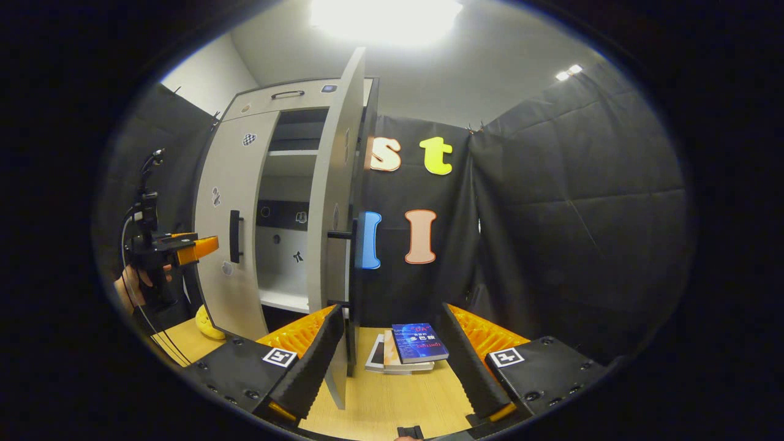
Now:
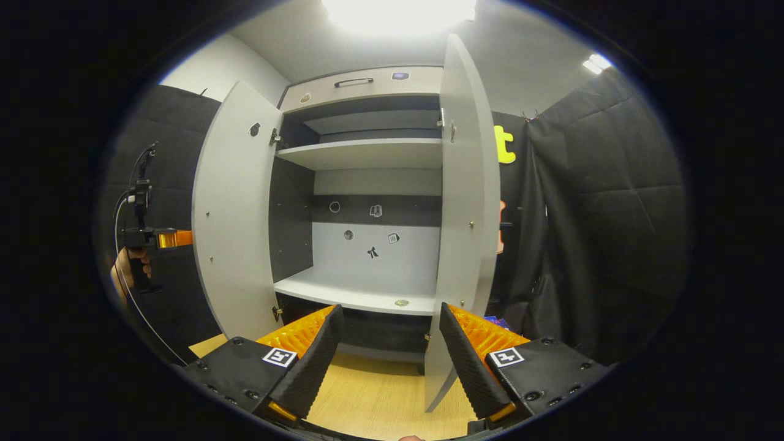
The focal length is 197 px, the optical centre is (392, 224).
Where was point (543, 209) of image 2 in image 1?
[476, 219]
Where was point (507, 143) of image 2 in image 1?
[445, 155]
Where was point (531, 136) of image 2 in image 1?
[471, 148]
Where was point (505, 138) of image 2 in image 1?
[444, 149]
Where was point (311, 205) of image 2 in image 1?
hidden
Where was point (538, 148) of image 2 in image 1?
[477, 160]
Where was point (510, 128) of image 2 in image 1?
[451, 140]
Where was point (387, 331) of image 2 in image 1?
hidden
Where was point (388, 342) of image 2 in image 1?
hidden
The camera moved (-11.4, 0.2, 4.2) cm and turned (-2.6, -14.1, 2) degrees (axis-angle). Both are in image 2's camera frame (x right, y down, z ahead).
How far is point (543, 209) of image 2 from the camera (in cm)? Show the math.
Same point in image 1: (476, 219)
Lens distortion: too large to triangulate
Estimated depth ≈ 81.8 cm
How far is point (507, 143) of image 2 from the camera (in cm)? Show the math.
Same point in image 1: (445, 155)
Lens distortion: too large to triangulate
Estimated depth ≈ 91.7 cm
